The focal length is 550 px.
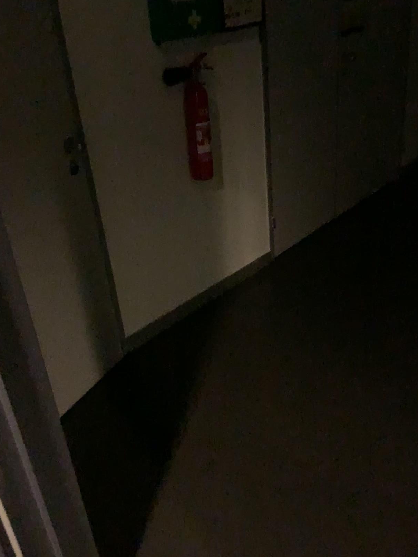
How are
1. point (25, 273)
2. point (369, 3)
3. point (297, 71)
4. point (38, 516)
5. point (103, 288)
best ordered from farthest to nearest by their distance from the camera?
point (369, 3) → point (297, 71) → point (103, 288) → point (25, 273) → point (38, 516)

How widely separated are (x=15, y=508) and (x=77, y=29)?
158cm

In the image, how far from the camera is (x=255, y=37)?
264 centimetres

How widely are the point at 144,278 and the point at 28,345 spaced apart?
1.49m

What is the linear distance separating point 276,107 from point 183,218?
0.84 metres

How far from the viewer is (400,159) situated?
4384 mm

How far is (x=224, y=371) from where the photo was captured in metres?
2.41

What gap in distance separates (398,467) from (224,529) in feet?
2.03

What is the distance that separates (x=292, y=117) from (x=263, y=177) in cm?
38

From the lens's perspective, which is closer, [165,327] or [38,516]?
[38,516]

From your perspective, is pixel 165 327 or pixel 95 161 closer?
pixel 95 161

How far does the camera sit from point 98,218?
7.39ft

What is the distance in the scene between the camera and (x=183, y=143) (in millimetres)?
2518

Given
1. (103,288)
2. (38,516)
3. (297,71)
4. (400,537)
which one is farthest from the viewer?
(297,71)

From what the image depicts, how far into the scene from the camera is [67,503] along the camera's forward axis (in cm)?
127

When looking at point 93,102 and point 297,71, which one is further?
point 297,71

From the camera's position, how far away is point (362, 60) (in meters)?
3.47

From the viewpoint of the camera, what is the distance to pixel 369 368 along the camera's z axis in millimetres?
2321

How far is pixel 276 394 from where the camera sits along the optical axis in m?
2.24

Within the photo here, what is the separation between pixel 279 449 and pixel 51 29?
1659 mm

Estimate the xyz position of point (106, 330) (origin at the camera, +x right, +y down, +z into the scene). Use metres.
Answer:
(-0.45, 0.22, 2.41)

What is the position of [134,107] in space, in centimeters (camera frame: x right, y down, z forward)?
(-30, -69, 224)

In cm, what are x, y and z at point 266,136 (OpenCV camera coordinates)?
(31, -76, 294)
